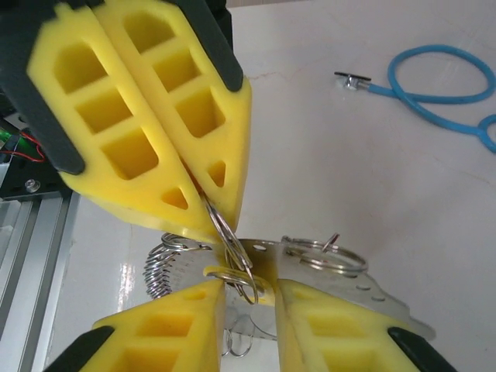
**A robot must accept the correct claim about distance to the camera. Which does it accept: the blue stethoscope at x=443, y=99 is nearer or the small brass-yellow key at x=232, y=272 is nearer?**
the small brass-yellow key is nearer

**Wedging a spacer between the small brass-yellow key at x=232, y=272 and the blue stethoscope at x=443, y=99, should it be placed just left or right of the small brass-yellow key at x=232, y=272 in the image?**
right

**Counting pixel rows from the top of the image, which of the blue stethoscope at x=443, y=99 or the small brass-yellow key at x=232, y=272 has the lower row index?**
the blue stethoscope

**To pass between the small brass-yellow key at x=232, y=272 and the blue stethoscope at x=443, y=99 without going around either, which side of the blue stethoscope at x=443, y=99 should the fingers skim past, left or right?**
left

